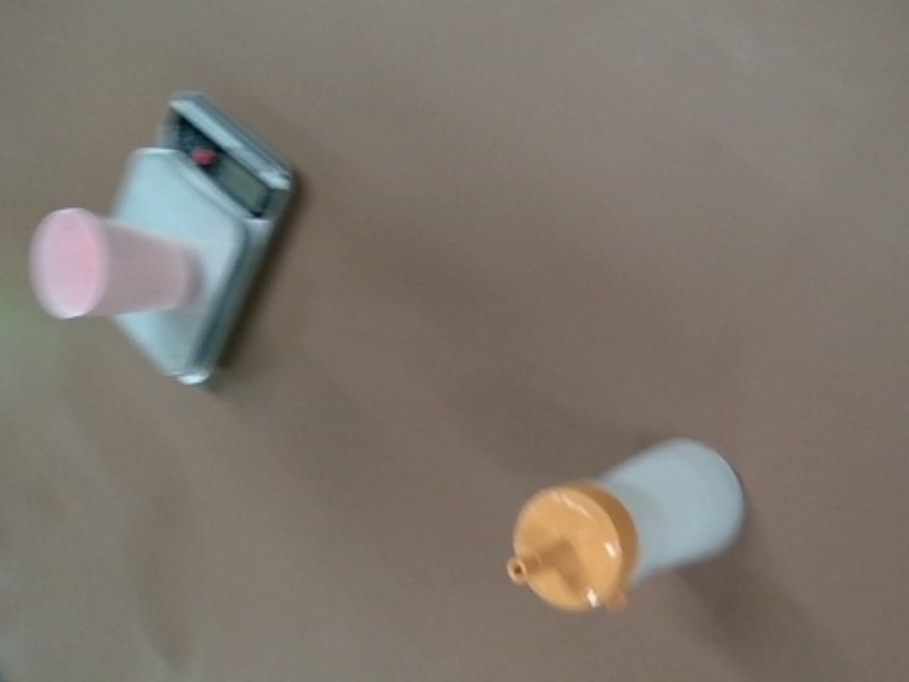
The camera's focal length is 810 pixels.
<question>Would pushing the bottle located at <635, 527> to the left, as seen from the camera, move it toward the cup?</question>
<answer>Yes.</answer>
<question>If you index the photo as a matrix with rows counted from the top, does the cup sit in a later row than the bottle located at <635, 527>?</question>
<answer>No.</answer>
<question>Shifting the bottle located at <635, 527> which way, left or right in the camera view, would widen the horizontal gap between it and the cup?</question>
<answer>Right.</answer>
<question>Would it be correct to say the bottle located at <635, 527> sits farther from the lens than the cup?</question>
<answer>No.</answer>
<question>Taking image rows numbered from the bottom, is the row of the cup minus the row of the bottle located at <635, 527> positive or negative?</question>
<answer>Positive.</answer>
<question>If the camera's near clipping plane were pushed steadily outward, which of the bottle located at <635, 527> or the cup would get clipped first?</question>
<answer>The bottle.</answer>
